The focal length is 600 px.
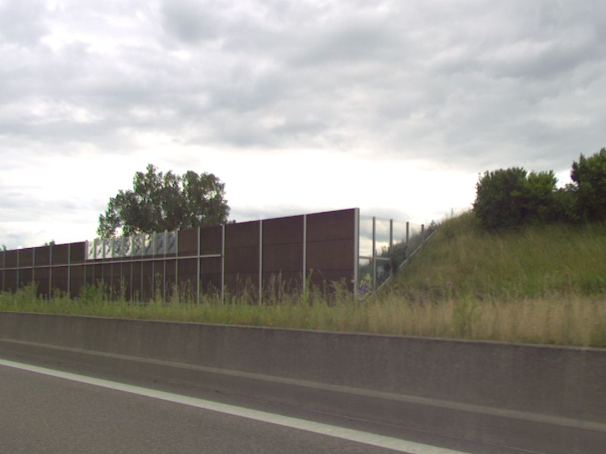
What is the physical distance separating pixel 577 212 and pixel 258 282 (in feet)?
77.8

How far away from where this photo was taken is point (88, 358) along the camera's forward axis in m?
10.9

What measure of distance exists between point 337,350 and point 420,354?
45.7 inches

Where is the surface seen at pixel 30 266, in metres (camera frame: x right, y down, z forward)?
(-34.63, 5.05, 78.47)

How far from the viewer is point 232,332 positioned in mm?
8264

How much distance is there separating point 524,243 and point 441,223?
1066 cm

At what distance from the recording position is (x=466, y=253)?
1654 inches

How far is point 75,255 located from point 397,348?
226 ft

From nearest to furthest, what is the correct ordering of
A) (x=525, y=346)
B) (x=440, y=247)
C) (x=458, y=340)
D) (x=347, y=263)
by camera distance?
(x=525, y=346) → (x=458, y=340) → (x=347, y=263) → (x=440, y=247)

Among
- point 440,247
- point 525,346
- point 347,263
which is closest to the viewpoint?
point 525,346

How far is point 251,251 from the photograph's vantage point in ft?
156

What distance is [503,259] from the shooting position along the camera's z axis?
39225 mm

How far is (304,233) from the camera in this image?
142ft

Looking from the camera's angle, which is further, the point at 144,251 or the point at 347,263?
the point at 144,251

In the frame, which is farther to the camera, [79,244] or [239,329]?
[79,244]

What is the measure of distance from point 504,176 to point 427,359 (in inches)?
1610

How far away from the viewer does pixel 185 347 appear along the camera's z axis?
29.3 ft

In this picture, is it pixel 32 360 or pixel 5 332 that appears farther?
pixel 5 332

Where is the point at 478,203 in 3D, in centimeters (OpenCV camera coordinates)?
(1387, -178, 4654)

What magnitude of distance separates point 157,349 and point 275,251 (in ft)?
118

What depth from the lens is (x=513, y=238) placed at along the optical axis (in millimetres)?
41886

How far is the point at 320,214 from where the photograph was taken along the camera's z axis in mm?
42062

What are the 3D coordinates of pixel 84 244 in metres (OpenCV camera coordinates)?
(-24.38, 2.09, 68.59)
